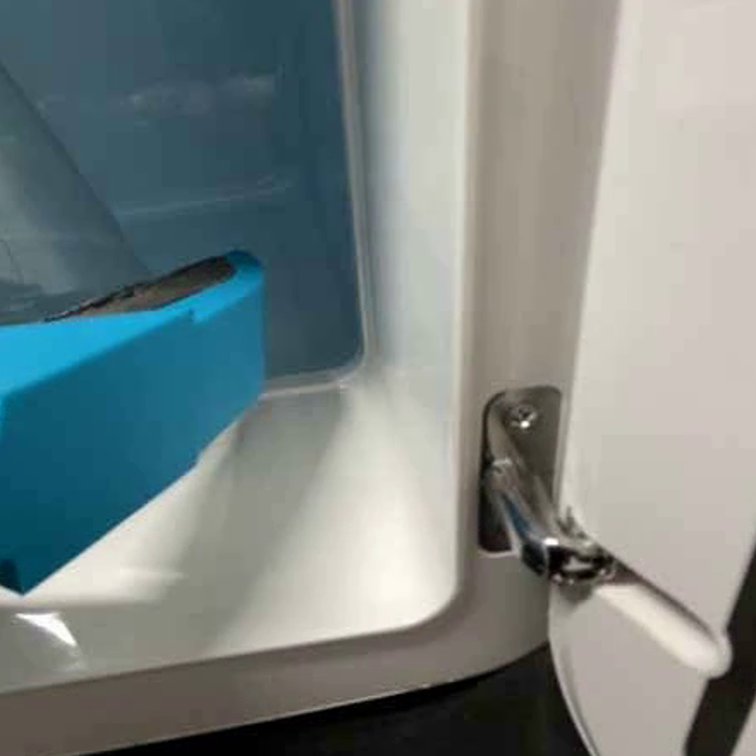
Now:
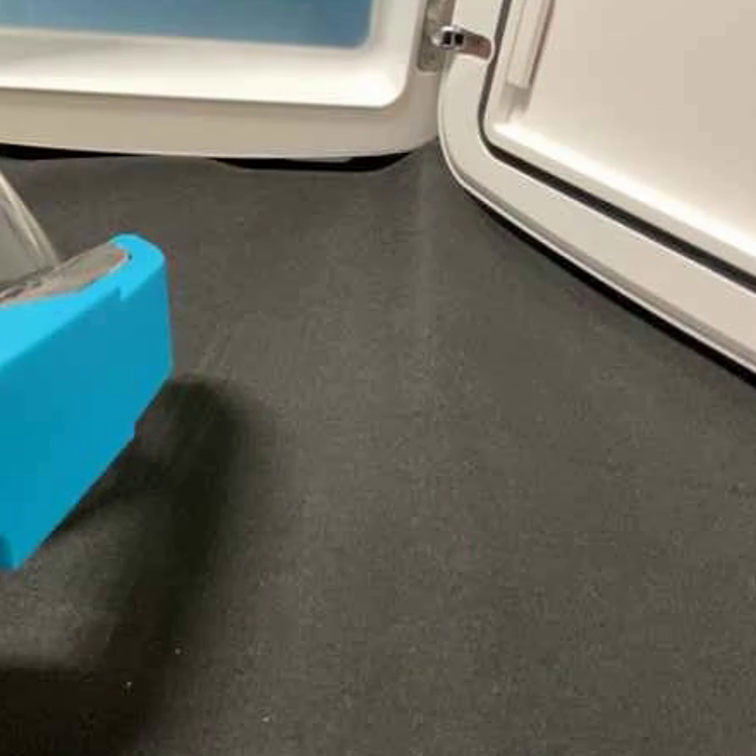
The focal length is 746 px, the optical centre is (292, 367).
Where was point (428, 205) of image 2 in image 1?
out of view
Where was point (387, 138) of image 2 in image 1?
[439, 661]
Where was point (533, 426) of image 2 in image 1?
out of view
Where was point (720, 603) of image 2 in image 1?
out of view
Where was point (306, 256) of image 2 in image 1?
out of view
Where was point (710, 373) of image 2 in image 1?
out of view
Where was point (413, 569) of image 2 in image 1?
out of view
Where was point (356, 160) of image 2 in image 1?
[381, 701]
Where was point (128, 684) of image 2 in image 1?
out of view
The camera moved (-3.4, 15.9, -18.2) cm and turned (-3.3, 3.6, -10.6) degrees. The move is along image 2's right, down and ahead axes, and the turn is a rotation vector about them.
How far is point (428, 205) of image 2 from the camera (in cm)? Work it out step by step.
Match in image 1: out of view, so can't triangulate
Depth by eye ~ 31.5 cm
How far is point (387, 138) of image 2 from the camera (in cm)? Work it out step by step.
Match in image 1: (439, 661)
Lens distortion: small
Corrected for the turn = (439, 661) rotated by (3.3, -3.6, 10.6) degrees = (338, 627)
Parallax in y = 627 - 138 = 489 px
Pixels from centre = 627 - 367 = 260 px
Depth = (focal length * move down - pixels from centre * move ahead) / parallax = (746 * 15.9 - 260 * (-18.2)) / 489 = (11861.4 - (-4732)) / 489 = 16593.4 / 489 = 33.9 cm
